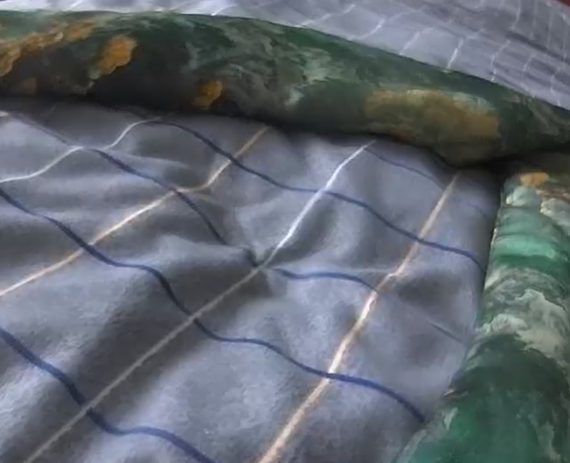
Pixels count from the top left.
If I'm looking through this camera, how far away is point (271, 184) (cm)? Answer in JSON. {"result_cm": 26.4}
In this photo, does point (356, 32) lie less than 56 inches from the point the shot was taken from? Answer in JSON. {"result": true}
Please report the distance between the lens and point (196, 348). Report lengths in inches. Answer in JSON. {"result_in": 6.3}
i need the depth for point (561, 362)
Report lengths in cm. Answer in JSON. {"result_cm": 14.8}
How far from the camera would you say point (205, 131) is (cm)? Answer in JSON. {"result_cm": 28.1}
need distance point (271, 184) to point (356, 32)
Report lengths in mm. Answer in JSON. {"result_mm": 390}
